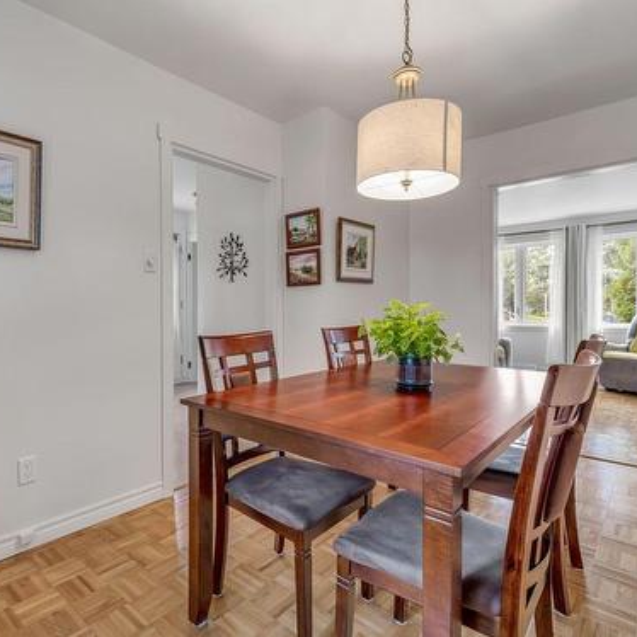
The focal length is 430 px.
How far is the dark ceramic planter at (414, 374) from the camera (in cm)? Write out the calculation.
Edges: (414, 356), (414, 392)
Physical size ≈ 13.0 cm
Size in pixels = 392 - 356 = 36 px
Depth = focal length × physical size / size in pixels = 430 × 13.0 / 36 = 155.3 cm
